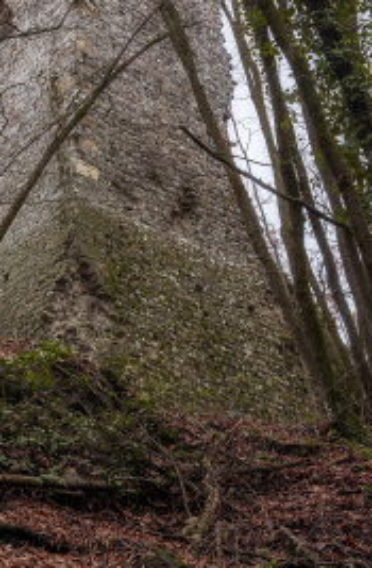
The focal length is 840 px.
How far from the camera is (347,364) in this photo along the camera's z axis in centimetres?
953

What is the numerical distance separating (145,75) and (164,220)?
7.95 ft

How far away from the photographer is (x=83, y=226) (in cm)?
1074

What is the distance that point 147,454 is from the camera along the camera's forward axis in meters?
6.21

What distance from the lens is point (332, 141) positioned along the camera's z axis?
6.05 metres

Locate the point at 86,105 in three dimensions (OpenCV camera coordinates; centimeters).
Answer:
(-122, -218, 1011)

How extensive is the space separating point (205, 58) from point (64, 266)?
17.5 ft

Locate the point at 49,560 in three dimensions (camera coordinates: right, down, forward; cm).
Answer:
(-70, 141, 428)

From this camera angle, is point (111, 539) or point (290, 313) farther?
point (290, 313)

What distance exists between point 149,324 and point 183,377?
820 millimetres

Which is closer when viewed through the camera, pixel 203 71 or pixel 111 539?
pixel 111 539

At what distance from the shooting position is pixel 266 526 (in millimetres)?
5436

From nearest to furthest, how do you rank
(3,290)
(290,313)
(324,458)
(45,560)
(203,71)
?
(45,560), (324,458), (290,313), (3,290), (203,71)

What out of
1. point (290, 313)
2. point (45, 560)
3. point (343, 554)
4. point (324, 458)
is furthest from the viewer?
point (290, 313)

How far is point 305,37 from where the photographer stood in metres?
7.34

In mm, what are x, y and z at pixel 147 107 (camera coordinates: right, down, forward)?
(-582, -2661, 12552)

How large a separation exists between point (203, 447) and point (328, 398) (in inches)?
65.5

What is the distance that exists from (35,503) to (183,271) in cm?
681

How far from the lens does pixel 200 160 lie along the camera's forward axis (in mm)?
12902

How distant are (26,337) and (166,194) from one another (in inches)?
132

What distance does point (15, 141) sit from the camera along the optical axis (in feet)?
40.4

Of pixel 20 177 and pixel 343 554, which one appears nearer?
pixel 343 554

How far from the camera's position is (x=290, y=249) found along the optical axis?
870 centimetres
